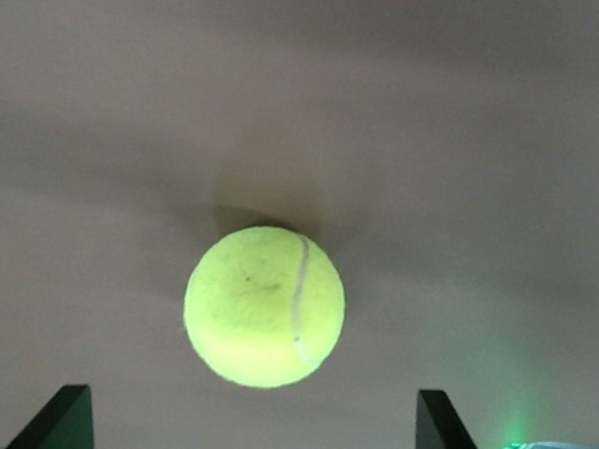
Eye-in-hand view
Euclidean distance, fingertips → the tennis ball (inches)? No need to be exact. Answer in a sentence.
Measured at the fingertips, my distance to the tennis ball is 2 inches.

